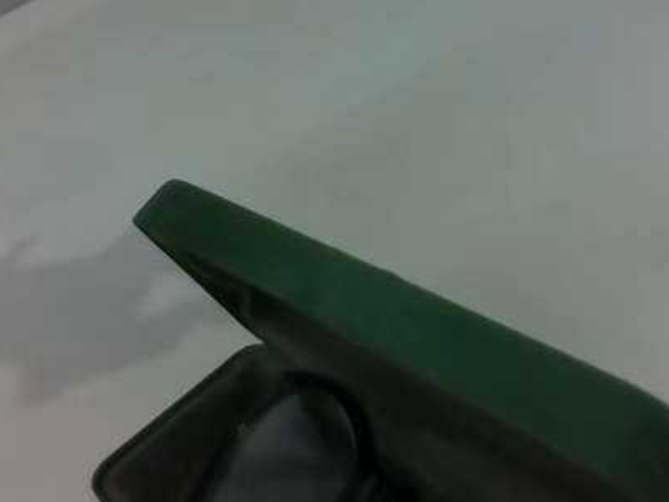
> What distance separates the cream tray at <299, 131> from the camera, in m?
Not in the image
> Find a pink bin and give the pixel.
Not in this picture
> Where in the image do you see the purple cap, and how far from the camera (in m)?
Not in view
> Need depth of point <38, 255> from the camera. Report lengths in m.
0.433 m
